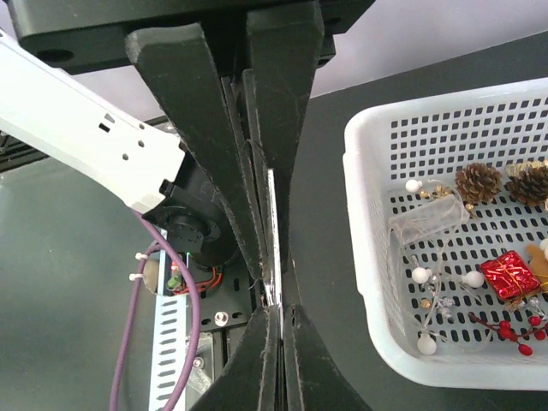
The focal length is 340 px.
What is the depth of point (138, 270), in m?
0.430
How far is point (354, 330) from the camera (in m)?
0.333
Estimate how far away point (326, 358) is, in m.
0.063
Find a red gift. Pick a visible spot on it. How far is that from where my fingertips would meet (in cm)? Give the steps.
Where the fingertips would meet: at (280, 323), depth ≈ 9.6 cm
Red gift: at (507, 273), depth ≈ 28.6 cm
Forward = object depth − fingertip depth = 28.6 − 9.6 = 19.0 cm
Right of the fingertips ≈ 20.1 cm
Down from the fingertips ≈ 2.5 cm
Distance = √(forward² + right² + down²) = √(19.0² + 20.1² + 2.5²) = 27.8 cm
